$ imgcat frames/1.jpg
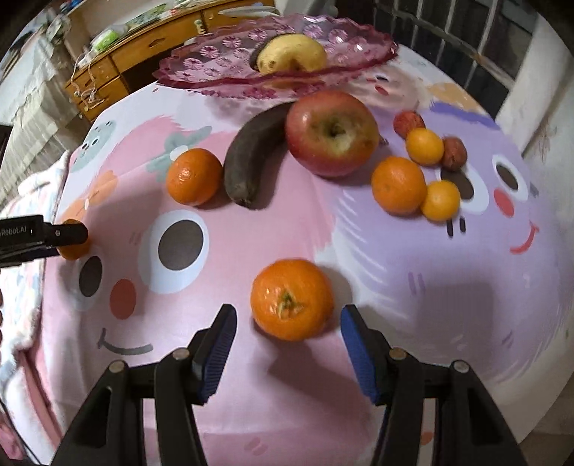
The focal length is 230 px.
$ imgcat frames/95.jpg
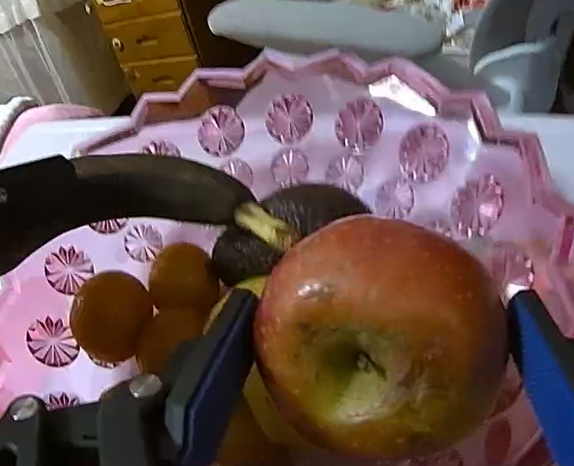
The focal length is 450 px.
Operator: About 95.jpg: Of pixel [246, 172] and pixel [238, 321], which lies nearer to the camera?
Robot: Pixel [238, 321]
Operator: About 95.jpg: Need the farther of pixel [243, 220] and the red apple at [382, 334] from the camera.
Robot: Pixel [243, 220]
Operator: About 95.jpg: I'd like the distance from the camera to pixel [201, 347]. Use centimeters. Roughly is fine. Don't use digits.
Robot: Ten centimetres
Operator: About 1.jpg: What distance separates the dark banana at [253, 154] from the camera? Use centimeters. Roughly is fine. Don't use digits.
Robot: Sixteen centimetres
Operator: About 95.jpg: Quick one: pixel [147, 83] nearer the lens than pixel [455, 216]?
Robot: No
